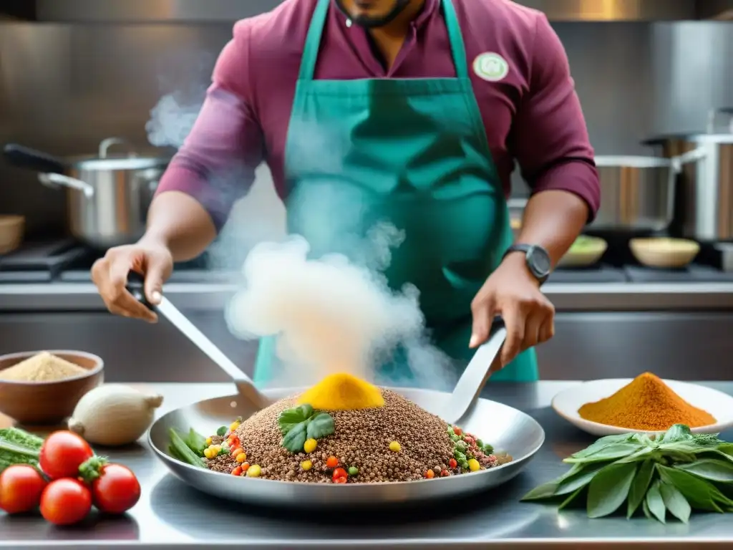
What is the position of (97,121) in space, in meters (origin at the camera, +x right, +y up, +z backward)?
(-0.99, 0.57, -3.45)

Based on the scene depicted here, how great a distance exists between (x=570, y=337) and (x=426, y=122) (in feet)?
3.73

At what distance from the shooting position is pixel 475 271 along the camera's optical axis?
205 cm

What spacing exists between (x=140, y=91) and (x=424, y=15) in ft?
5.66

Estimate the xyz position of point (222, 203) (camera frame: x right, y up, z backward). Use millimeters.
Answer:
(-305, 153, -1979)

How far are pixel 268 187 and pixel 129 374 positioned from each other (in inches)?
30.1

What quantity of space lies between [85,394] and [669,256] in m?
2.10

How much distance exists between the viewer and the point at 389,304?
74.9 inches

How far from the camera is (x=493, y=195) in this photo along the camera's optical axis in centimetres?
205

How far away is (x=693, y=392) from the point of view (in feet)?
5.36

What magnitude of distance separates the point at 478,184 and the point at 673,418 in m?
0.75

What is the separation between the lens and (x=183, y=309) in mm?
2861

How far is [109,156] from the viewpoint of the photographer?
3.36 meters

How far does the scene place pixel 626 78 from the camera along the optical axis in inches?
135

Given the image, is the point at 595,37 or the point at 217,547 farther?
the point at 595,37

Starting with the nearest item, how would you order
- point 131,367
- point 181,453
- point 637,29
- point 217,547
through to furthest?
1. point 217,547
2. point 181,453
3. point 131,367
4. point 637,29

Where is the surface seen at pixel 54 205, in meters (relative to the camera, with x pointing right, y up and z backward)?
(-1.16, 0.26, -3.46)

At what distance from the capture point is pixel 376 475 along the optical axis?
3.85 feet

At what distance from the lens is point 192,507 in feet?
3.90

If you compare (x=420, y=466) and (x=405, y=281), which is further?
(x=405, y=281)

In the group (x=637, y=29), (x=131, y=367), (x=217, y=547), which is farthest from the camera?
(x=637, y=29)

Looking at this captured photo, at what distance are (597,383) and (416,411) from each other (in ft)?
1.57

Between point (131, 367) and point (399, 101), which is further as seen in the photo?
point (131, 367)
